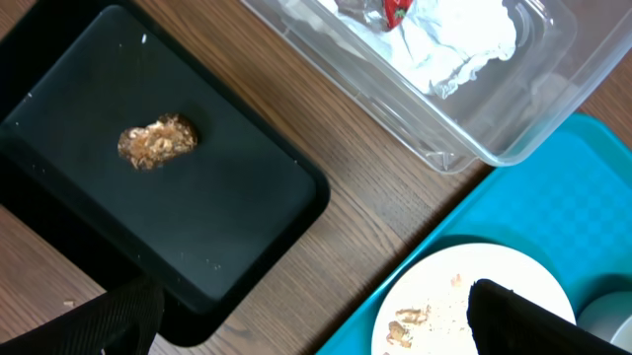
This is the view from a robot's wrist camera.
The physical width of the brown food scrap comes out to 34 millimeters.
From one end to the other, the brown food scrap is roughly 66 millimeters.
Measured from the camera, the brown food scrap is 272 millimeters away.
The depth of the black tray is 297 millimeters.
